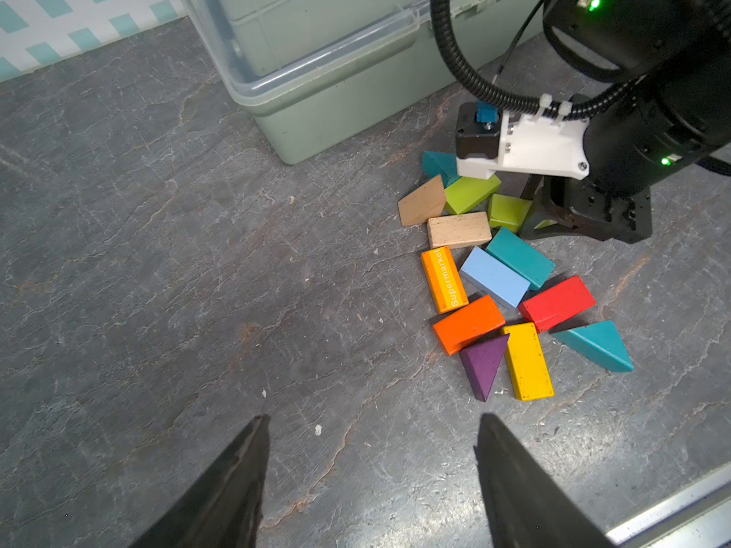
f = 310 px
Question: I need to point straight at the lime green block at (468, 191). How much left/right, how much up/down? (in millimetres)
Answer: 103 mm right, 8 mm up

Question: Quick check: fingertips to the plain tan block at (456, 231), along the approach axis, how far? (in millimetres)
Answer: 228 mm

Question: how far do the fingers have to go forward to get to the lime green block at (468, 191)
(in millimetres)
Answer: 258 mm

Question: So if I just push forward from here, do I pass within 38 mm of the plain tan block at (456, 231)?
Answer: no

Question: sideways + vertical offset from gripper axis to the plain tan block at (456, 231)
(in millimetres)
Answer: 87 mm right, 22 mm down

